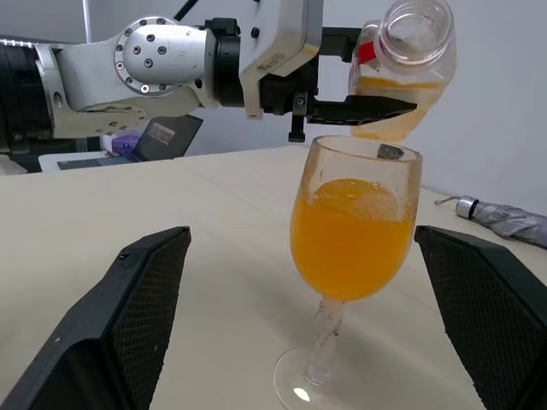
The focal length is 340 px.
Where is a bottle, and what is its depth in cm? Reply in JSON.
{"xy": [403, 61], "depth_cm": 18.6}
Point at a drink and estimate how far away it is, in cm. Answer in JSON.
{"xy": [350, 241], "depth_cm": 17.0}
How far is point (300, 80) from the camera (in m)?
0.213
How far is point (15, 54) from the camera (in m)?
0.211
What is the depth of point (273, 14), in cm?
16.0
